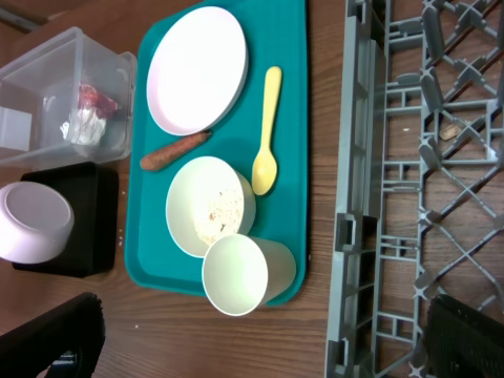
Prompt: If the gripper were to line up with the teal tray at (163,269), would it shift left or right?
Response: left

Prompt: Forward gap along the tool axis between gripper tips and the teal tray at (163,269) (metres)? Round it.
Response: 0.32

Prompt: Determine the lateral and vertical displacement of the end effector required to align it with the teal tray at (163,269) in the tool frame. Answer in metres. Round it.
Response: 0.15 left, 0.24 down

